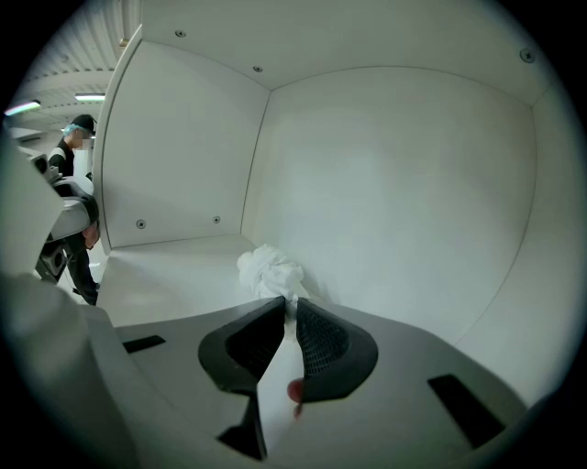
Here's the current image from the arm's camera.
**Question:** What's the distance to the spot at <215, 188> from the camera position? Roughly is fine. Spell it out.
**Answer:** Twenty-two centimetres.

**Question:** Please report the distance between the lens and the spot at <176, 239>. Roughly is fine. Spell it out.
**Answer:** Twenty centimetres.

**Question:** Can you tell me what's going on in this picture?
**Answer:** A gripper with black fingertips reaches into a white box-like compartment towards a crumpled white item, while a person in a dark cap stands off to the left.

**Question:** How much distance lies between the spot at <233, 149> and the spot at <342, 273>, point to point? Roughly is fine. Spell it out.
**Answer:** Twenty-six centimetres.

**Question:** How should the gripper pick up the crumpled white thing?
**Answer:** Pinch a loose fold gently, then lift slowly.

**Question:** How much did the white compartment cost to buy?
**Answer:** I can't tell its price from a photo.

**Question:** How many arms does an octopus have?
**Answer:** Eight arms

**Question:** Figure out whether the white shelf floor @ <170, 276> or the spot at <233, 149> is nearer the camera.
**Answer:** The white shelf floor @ <170, 276>.

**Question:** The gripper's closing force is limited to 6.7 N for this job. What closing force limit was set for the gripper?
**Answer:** 6.7 N

